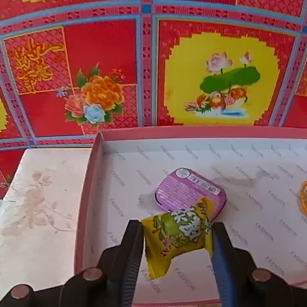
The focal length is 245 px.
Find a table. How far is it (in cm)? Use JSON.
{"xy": [32, 236], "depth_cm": 18.8}
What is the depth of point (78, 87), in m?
0.22
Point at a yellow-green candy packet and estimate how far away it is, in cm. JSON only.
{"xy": [178, 236], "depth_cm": 11.0}
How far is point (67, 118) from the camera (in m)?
0.24
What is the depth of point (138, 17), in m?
0.17
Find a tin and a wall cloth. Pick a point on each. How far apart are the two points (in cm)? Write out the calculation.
Tin: pixel (190, 190), depth ≈ 21.3 cm
Wall cloth: pixel (184, 12), depth ≈ 17.3 cm
Difference across the image ≈ 14.7 cm
Depth difference = 21.3 − 17.3 = 4.0 cm
Total distance = √(difference across the image² + depth difference²) = √(14.7² + 4.0²) = 15.2 cm
